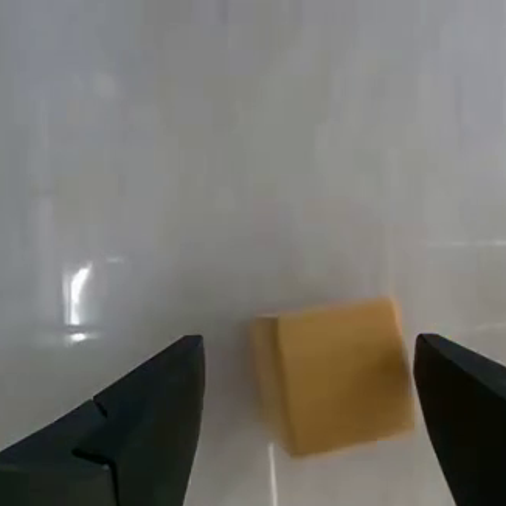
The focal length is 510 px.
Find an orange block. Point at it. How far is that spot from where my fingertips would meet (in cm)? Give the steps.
Where the fingertips would meet: at (323, 361), depth ≈ 10.9 cm
Orange block: at (336, 373), depth ≈ 9.8 cm
Ahead = object depth - fingertip depth = 9.8 - 10.9 = -1.1 cm
Right of the fingertips ≈ 0.1 cm
Down from the fingertips ≈ 0.0 cm
Distance = √(ahead² + right² + down²) = √((-1.1)² + 0.1² + 0.0²) = 1.1 cm
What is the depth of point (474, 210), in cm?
14.9
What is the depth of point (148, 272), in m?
0.128
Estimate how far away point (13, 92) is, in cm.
12.5
